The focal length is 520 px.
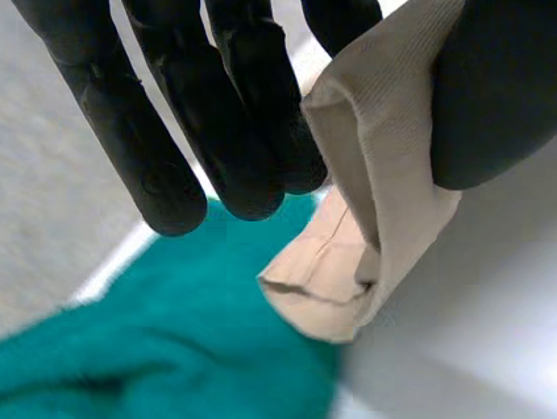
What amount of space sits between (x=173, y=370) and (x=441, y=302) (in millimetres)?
162

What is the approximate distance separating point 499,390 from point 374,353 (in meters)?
0.070

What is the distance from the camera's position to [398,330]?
27.3 cm

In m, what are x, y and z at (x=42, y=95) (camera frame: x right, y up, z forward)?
(-0.292, 0.141, 0.664)

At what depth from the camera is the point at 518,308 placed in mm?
242

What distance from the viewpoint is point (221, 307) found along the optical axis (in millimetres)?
344

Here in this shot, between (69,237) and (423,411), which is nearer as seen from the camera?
(423,411)

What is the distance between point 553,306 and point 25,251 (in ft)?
2.057

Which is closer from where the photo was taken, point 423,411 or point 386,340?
point 423,411

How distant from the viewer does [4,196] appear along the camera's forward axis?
25.77 inches

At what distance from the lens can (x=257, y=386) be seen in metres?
0.288

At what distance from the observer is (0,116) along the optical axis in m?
0.645

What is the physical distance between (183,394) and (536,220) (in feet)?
0.723

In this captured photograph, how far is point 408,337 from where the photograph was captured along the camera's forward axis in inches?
10.46

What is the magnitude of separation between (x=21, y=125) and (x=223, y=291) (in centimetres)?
43.3

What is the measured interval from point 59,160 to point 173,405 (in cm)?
47.4

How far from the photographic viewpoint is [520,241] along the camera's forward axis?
0.264 m

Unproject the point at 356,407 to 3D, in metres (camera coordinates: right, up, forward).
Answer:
(0.039, -0.098, 0.251)

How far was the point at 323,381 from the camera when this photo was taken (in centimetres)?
27.3

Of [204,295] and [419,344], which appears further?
[204,295]

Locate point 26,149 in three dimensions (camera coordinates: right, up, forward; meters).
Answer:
(-0.311, 0.074, 0.662)

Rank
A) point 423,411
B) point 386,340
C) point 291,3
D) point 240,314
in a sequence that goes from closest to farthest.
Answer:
point 423,411
point 386,340
point 240,314
point 291,3

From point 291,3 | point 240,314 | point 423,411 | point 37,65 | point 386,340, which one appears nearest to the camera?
point 423,411
